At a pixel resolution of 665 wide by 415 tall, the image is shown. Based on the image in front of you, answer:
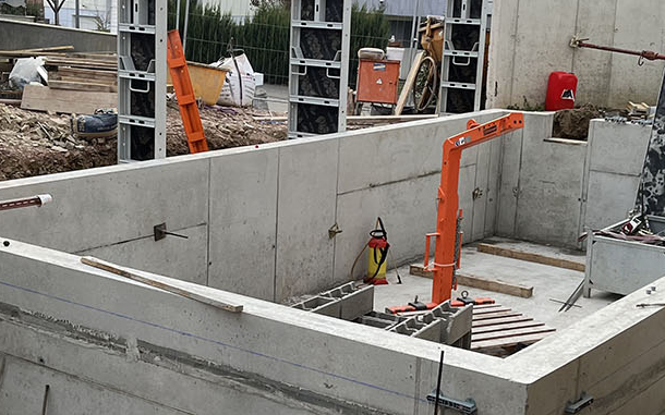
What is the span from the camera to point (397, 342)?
6.51 metres

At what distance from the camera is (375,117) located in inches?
770

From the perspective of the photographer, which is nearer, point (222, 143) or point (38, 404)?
point (38, 404)

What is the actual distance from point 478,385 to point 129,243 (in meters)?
5.85

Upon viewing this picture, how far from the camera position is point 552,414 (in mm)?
6171

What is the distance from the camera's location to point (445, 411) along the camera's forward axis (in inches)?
244

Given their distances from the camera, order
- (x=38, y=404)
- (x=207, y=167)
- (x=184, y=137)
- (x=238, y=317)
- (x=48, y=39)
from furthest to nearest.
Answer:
(x=48, y=39), (x=184, y=137), (x=207, y=167), (x=38, y=404), (x=238, y=317)

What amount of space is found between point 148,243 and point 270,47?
1508 cm

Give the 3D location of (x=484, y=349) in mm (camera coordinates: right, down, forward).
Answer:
(1604, 1501, 11983)

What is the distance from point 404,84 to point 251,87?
3041mm

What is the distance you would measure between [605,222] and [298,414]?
39.0ft

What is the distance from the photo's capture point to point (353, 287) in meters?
13.4

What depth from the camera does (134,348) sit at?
24.6 feet

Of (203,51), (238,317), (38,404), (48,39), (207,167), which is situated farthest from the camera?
(203,51)

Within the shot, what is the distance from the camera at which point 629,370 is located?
7.04 meters

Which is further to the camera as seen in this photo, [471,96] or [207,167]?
[471,96]

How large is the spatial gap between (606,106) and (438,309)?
10.9 metres

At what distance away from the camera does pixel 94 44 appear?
19.0m

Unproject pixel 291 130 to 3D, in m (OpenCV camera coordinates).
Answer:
(-0.61, -1.14, 16.67)

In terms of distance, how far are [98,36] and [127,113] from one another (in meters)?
6.33

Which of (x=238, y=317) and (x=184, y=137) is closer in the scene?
(x=238, y=317)

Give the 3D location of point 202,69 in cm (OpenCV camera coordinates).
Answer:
(-205, -217, 1771)

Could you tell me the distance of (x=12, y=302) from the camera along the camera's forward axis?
817cm
